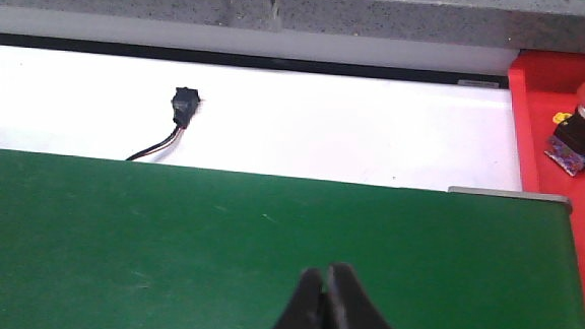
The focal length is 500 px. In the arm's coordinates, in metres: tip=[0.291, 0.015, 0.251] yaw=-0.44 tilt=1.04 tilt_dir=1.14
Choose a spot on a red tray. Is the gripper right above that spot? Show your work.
Red tray: at (544, 79)
Where the gripper would land: below the picture
Error right in the picture ~ 0.194 m
Error up in the picture ~ 0.302 m
Picture right, in the arm's axes = (cos(yaw), sin(yaw)) = (cos(-0.44), sin(-0.44)) = (0.905, -0.426)
Picture up, in the arm's axes = (-sin(yaw), cos(yaw)) = (0.426, 0.905)
Move = error right * picture right + error up * picture up = 0.194 * (0.905, -0.426) + 0.302 * (0.426, 0.905) = (0.304, 0.191) m
New position = tip + move = (0.291, 0.015) + (0.304, 0.191) = (0.595, 0.206) m
Length of the move = sqrt(0.304**2 + 0.191**2) = 0.359 m
Lined up (within 0.02 m)? 0.359 >= 0.02, so no
